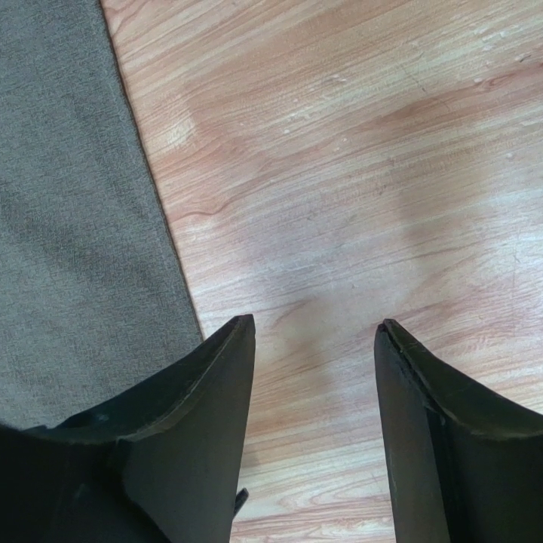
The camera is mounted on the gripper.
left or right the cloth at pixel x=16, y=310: left
